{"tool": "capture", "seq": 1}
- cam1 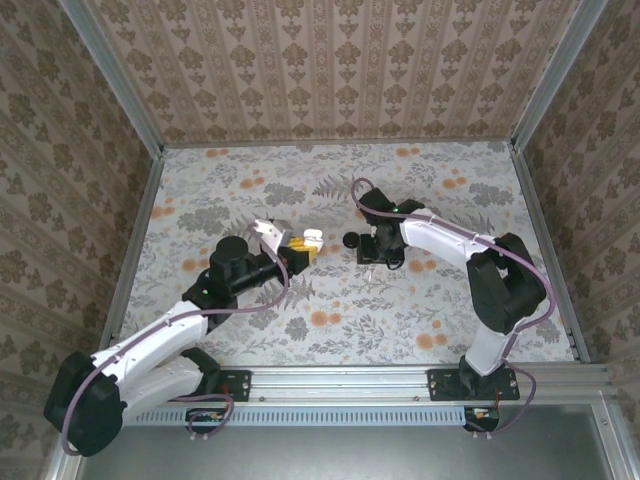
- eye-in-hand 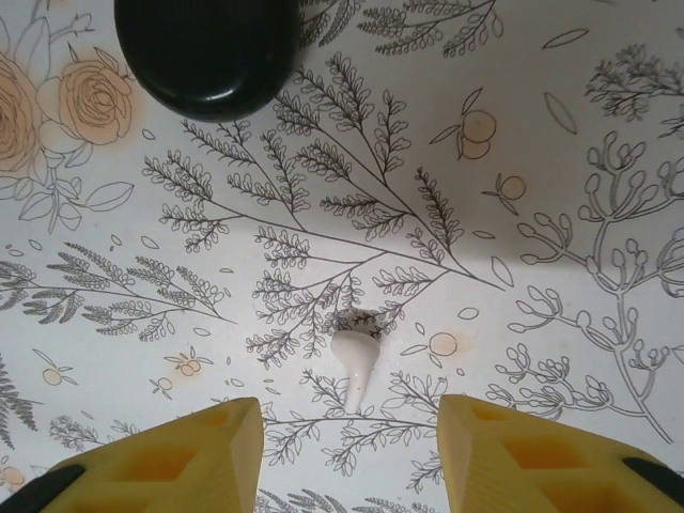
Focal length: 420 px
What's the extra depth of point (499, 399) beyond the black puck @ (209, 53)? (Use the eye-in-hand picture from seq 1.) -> 4 cm
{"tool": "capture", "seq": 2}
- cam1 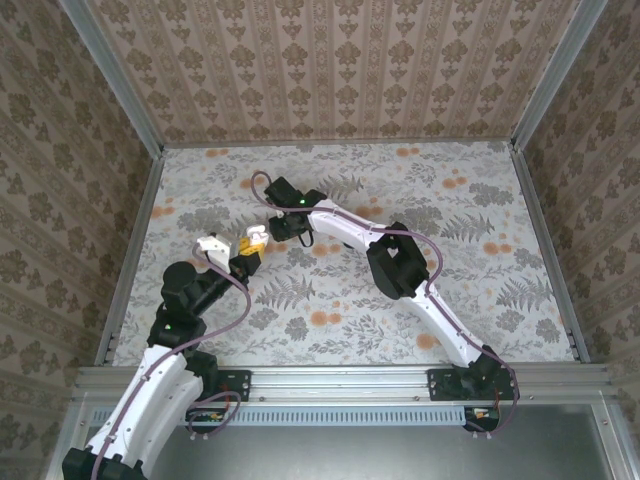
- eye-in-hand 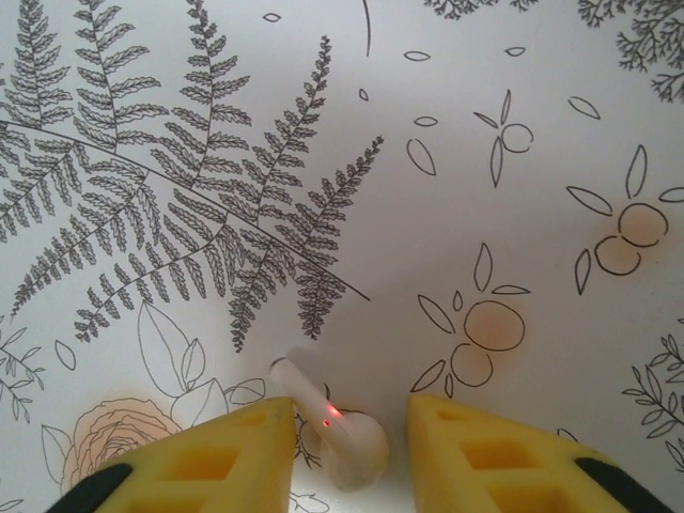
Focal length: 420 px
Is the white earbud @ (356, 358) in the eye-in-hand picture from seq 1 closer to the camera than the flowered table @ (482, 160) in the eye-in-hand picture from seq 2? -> No
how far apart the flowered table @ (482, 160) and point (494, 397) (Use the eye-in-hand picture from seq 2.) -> 5 cm
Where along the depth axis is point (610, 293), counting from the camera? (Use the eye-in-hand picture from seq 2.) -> 9 cm
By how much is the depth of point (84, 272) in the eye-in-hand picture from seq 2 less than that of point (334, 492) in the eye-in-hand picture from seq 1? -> 5 cm
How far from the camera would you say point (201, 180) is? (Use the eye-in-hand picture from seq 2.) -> 11 cm
